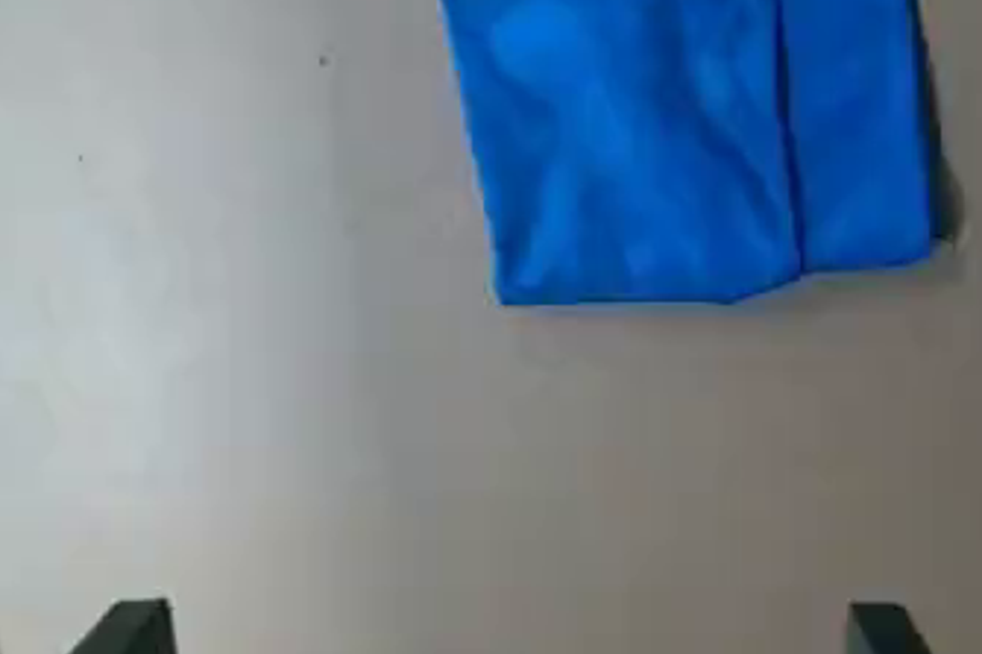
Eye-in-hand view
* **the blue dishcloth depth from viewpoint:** 16 inches.
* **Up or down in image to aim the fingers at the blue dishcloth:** Up.
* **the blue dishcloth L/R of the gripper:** Right.
